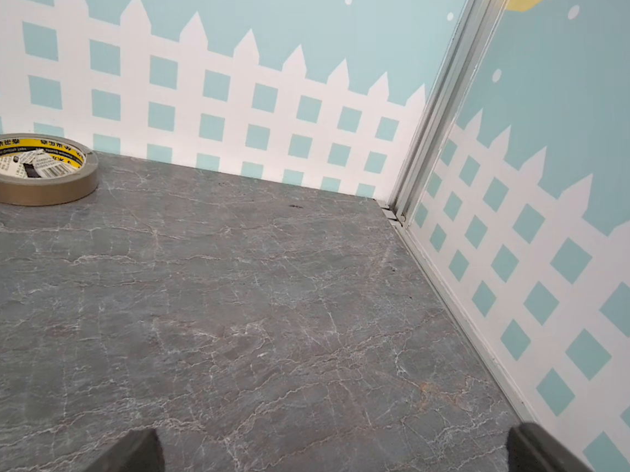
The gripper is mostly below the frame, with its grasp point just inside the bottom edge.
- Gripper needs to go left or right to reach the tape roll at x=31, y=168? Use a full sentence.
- To reach the tape roll at x=31, y=168, the hand has to go left.
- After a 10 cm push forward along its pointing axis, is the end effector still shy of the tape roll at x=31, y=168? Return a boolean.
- true
